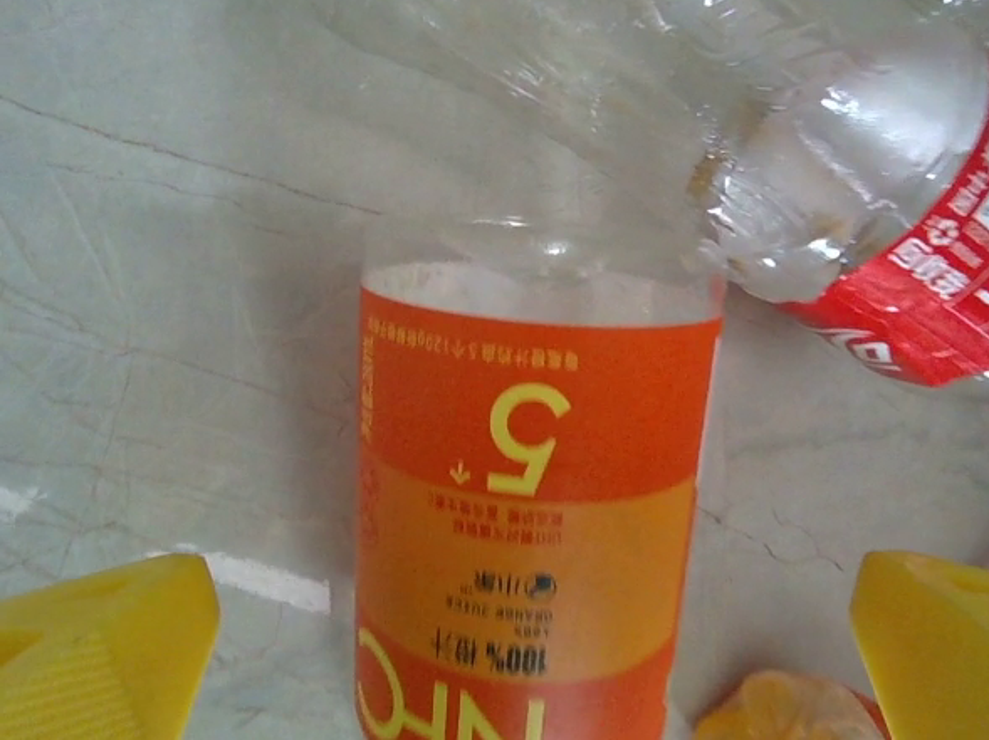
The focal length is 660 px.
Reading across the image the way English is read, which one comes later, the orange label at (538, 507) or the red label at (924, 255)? The red label.
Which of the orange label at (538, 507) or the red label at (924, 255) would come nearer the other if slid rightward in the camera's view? The orange label.
